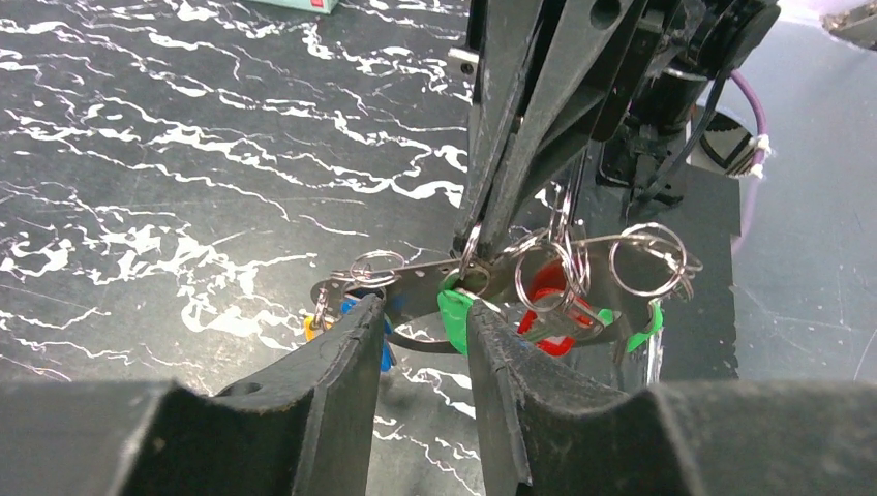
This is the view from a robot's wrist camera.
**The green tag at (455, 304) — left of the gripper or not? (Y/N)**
N

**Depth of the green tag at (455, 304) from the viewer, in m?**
0.154

